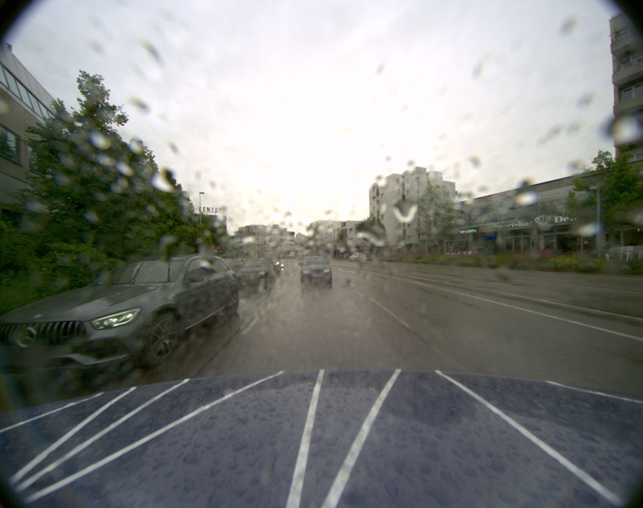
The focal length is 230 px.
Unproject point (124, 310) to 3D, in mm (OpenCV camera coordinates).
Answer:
(-2715, 735, 3097)

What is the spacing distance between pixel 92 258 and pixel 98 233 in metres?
11.5

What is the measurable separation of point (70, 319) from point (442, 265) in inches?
887

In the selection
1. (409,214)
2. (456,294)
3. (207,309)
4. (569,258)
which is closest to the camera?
(207,309)

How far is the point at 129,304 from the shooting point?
3330 millimetres

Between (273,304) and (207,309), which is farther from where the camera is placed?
(273,304)

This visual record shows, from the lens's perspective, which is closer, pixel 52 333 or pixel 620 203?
pixel 52 333

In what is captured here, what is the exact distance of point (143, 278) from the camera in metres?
5.06

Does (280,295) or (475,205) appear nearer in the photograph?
(280,295)

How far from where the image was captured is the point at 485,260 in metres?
16.9

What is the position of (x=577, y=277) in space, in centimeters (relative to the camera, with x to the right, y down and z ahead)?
(1222, 103, 1082)

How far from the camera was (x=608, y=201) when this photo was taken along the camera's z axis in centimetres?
1677

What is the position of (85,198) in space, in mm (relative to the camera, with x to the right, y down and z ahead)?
(-12536, -3067, 11914)

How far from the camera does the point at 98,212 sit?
12955mm

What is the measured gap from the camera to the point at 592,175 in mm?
15908

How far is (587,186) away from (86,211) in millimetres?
34682

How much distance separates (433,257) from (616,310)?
18.2 m

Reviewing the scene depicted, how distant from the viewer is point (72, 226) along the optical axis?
12.2 m

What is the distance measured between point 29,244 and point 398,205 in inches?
2184

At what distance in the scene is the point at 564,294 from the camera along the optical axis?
752cm

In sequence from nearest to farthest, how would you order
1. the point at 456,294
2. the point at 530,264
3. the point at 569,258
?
the point at 456,294 < the point at 569,258 < the point at 530,264

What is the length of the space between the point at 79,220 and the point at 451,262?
25.3m

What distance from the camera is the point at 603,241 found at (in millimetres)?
20141
